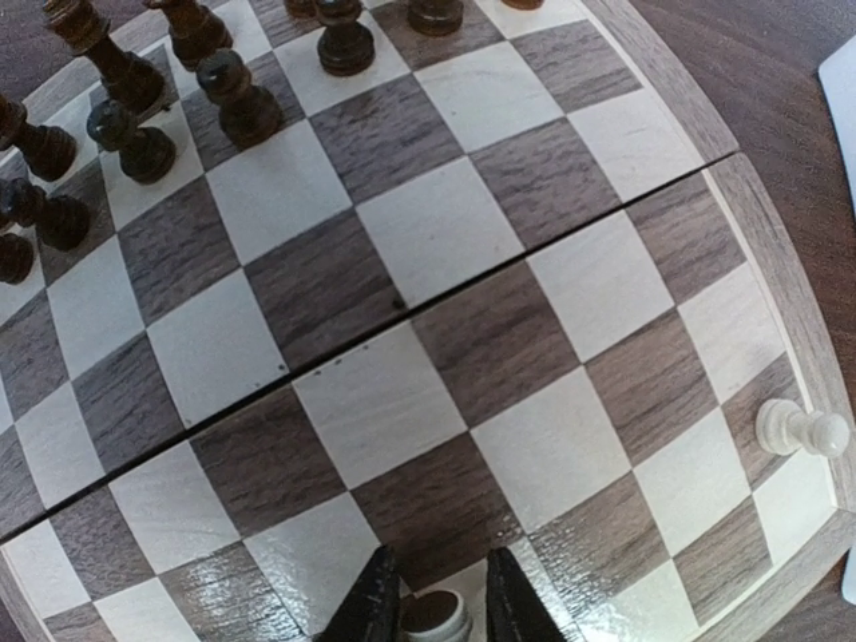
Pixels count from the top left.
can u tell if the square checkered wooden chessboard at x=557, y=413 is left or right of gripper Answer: Should be right.
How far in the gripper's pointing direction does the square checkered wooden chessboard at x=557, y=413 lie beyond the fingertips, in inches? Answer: About 0.8 inches along the axis.
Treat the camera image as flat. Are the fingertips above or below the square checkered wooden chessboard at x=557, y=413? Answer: In the camera image, the fingertips are below the square checkered wooden chessboard at x=557, y=413.
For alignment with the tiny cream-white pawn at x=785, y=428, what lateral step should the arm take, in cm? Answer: It's 9.0 centimetres right.
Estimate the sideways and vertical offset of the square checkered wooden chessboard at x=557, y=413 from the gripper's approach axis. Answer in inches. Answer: Move the gripper 1.0 inches right and 1.1 inches up.
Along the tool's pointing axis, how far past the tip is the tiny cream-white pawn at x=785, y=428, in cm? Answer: I'd say 1.3 centimetres.
